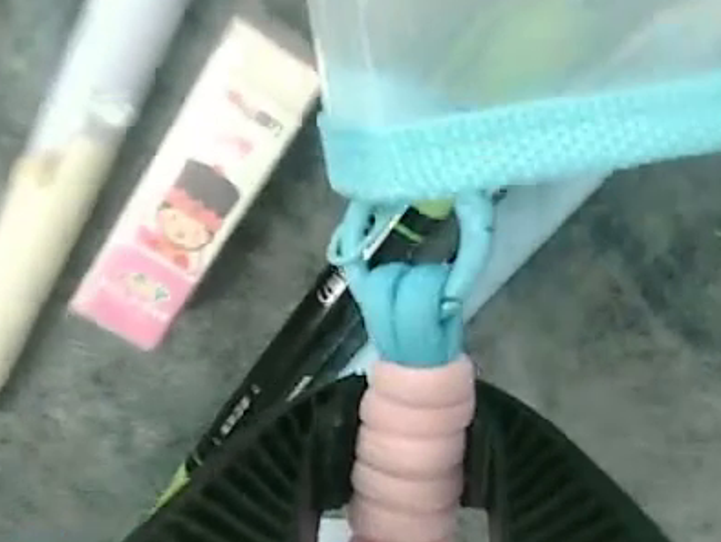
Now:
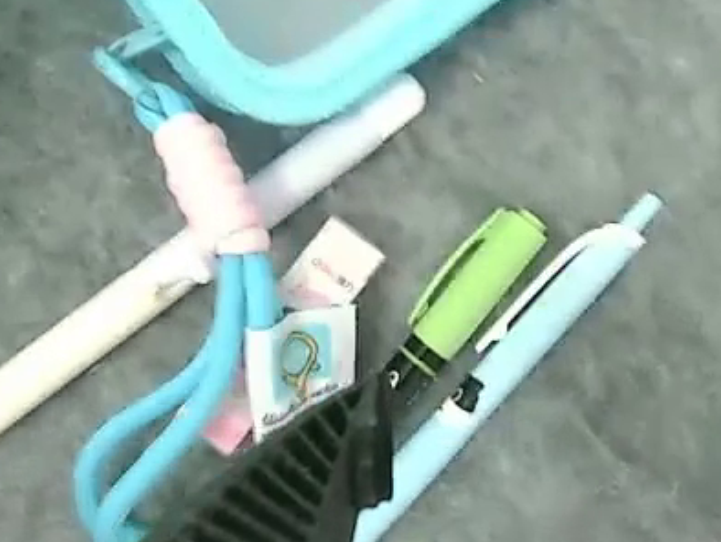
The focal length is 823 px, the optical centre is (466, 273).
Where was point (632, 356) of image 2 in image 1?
[711, 204]
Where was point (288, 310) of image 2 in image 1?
moved
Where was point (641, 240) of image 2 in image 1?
out of view
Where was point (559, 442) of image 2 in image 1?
[600, 320]
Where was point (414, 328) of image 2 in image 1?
hidden
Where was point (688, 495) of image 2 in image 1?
out of view
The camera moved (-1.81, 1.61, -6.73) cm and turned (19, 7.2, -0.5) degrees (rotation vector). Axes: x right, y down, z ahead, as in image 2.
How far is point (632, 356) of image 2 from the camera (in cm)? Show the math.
In image 1: (711, 204)
Lens distortion: small
With the camera's turn undone = (711, 204) rotated by (-19, -7.2, 0.5) degrees = (606, 481)
Disparity in y = 481 - 356 = 125 px
Pixels from centre = 481 - 273 = 208 px
Depth = (focal length · move down - pixels from centre · move ahead) / disparity = (823 · 1.61 - 208 · (-6.73)) / 125 = (1325.03 - (-1399.84)) / 125 = 2724.87 / 125 = 21.8 cm
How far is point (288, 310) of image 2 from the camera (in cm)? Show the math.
In image 1: it moved, so can't triangulate
Estimated depth ≈ 18.9 cm
